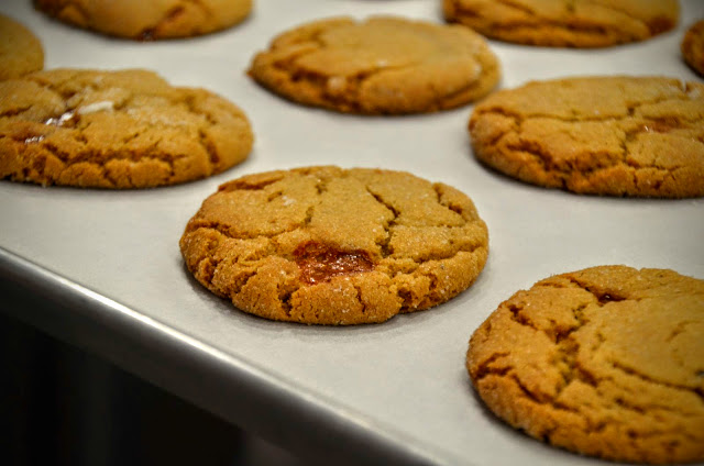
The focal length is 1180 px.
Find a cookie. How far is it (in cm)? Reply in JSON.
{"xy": [334, 245], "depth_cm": 29.8}
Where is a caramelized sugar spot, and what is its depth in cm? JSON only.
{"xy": [329, 262], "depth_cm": 29.6}
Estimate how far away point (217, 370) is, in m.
0.271
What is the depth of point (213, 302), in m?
0.295
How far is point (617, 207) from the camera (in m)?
0.338
